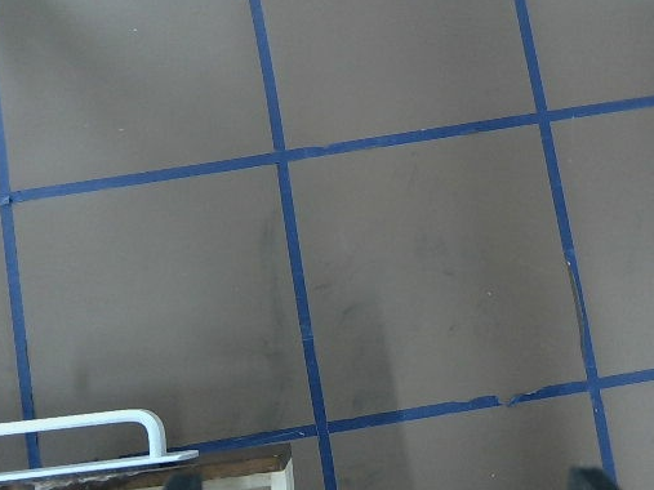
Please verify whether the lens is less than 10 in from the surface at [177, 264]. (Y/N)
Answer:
N
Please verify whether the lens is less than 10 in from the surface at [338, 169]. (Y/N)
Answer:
N
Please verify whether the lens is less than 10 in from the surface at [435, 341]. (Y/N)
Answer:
N
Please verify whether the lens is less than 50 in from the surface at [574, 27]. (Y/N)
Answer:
Y
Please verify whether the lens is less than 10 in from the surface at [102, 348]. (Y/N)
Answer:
N
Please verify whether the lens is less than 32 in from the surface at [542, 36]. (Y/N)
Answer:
Y
